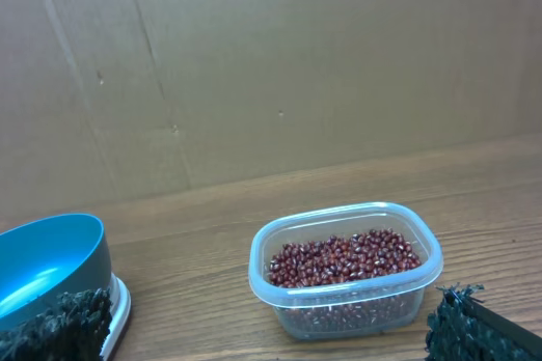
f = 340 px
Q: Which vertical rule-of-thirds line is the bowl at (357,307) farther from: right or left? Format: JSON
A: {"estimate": "left"}
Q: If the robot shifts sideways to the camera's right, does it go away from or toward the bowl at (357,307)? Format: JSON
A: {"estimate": "toward"}
